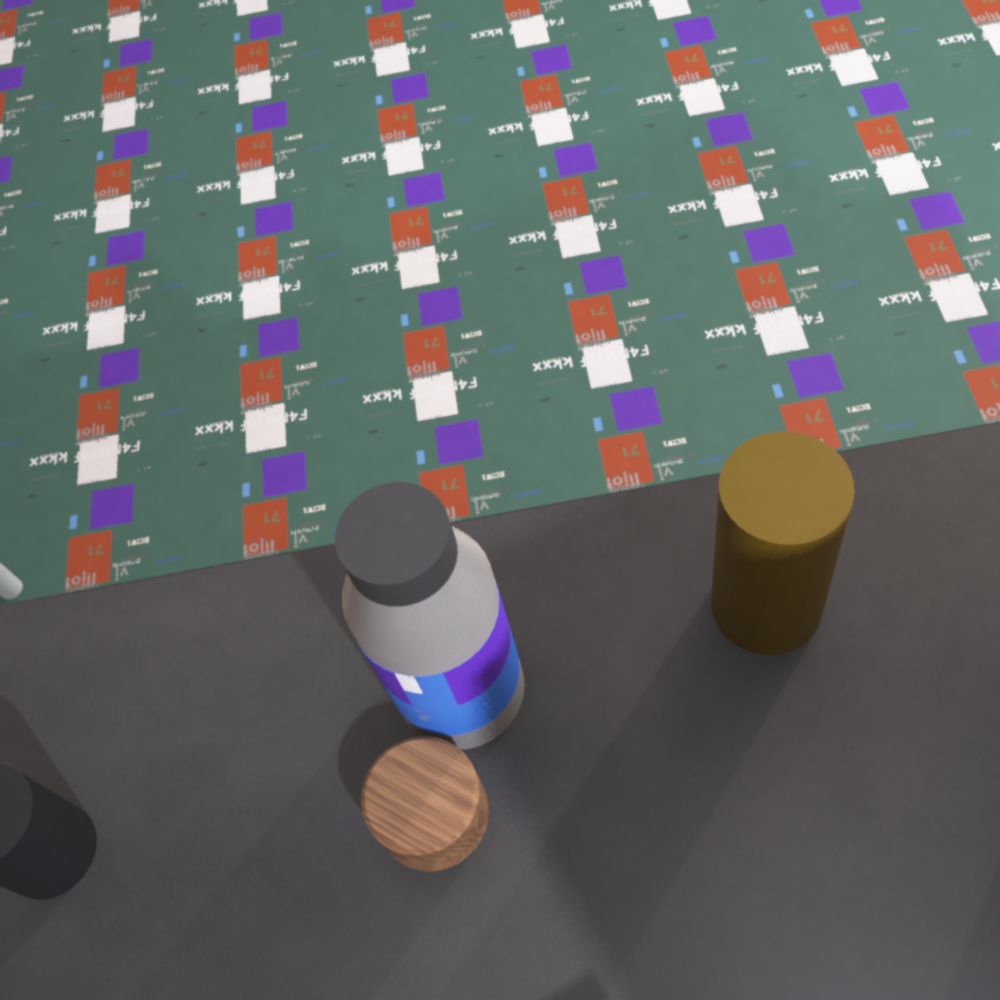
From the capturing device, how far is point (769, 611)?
0.347m

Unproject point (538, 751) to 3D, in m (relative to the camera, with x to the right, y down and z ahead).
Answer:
(0.013, 0.082, 0.370)

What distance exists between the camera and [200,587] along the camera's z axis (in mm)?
418

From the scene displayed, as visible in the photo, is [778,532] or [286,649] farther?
[286,649]

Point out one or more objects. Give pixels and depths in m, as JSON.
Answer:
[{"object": "bottle", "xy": [428, 615], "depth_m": 0.299}]

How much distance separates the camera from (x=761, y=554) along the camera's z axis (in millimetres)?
319

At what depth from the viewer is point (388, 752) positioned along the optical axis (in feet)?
1.152

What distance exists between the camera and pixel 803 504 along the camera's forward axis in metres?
0.315

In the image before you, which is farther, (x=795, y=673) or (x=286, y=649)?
(x=286, y=649)

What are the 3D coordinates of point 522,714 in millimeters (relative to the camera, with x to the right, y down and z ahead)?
(7, 71, 377)

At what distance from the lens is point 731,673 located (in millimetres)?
375

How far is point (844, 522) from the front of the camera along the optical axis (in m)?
0.314

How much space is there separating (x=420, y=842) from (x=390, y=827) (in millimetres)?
10

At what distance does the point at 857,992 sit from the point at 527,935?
96 millimetres

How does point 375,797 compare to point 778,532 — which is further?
point 375,797

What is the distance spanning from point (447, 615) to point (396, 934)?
113 millimetres

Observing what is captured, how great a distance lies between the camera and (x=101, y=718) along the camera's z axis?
1.302 feet

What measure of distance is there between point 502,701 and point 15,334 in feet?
4.771
